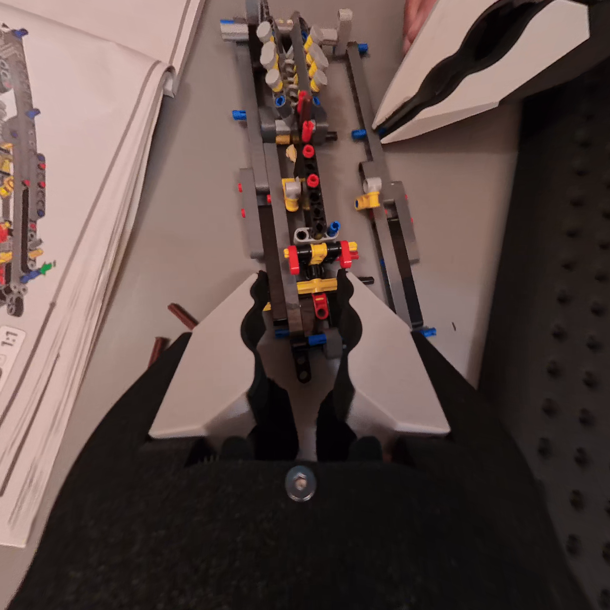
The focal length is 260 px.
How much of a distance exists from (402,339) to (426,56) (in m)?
0.154

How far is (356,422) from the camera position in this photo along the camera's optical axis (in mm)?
72

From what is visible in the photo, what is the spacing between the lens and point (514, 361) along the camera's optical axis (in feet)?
0.489

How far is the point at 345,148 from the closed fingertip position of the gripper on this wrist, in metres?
0.096

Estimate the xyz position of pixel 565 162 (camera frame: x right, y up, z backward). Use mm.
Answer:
(169, 92, -166)

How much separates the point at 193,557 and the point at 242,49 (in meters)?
0.242

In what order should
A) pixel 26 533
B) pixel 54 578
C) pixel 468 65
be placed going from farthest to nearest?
pixel 468 65
pixel 26 533
pixel 54 578

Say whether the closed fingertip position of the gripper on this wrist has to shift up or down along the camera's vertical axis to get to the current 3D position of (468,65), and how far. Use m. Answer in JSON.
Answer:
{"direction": "up", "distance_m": 0.135}

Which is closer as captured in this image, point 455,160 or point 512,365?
point 512,365

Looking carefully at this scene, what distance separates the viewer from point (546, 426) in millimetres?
140

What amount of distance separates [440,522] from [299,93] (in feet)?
0.576

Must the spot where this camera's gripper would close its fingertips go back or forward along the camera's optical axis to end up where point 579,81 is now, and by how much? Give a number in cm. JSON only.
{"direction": "forward", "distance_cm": 2.2}

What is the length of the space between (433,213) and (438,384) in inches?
5.46

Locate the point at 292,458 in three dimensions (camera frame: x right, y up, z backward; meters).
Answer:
(-0.007, -0.085, -0.142)

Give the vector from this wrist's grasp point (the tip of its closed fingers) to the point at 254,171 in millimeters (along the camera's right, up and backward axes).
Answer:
(-30, 66, -1)

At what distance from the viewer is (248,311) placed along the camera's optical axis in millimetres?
103

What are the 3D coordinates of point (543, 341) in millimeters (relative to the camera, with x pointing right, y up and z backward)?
(137, -21, -148)

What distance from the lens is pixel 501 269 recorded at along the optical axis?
0.168 meters

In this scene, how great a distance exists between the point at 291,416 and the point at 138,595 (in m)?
0.111

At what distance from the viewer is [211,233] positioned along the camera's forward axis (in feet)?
0.504

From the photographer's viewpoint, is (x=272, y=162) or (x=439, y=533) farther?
(x=272, y=162)

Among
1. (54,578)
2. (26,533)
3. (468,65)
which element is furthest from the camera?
(468,65)

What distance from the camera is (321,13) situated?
0.596 ft

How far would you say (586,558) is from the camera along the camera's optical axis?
0.133m

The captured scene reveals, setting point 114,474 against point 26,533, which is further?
point 26,533

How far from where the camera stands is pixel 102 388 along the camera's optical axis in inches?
5.35

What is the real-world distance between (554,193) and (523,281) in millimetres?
62
